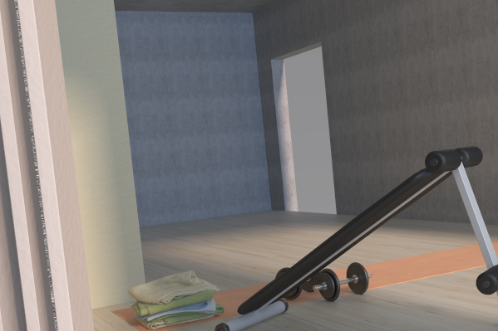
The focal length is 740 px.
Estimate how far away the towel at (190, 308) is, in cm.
373.7
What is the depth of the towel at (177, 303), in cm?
371.5
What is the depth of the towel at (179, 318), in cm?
376.3
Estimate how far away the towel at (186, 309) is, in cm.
376.4
